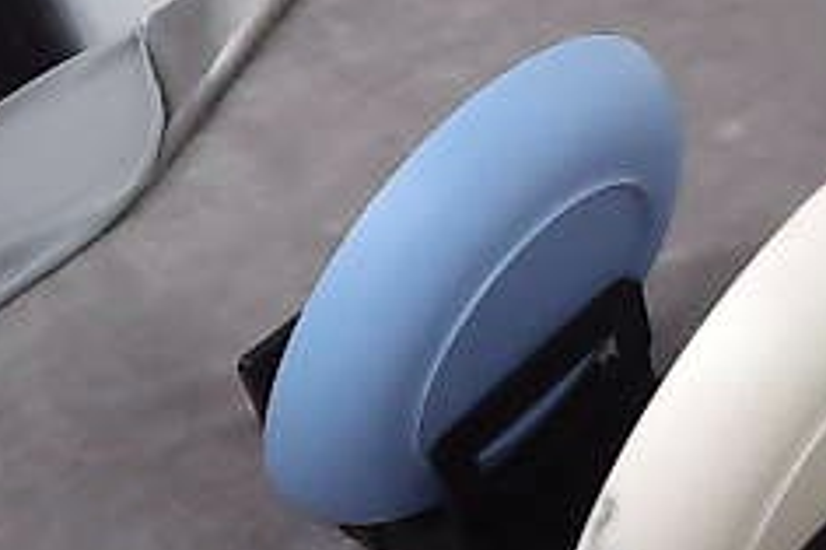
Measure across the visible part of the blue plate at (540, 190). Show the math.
Real size ~ 18.6 cm
Opposite edges: (277, 489), (656, 71)
Size in pixels = sqrt((656 - 277)**2 + (489 - 71)**2) = 564 px
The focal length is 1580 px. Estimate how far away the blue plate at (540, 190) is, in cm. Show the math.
Depth = focal length * real size / size in pixels = 1580 * 18.6 / 564 = 52.1 cm
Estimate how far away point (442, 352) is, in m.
0.494
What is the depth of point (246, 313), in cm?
75.4
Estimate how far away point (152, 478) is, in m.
0.672
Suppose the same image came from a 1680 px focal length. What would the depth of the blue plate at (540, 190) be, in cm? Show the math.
Depth = focal length * real size / size in pixels = 1680 * 18.6 / 564 = 55.4 cm
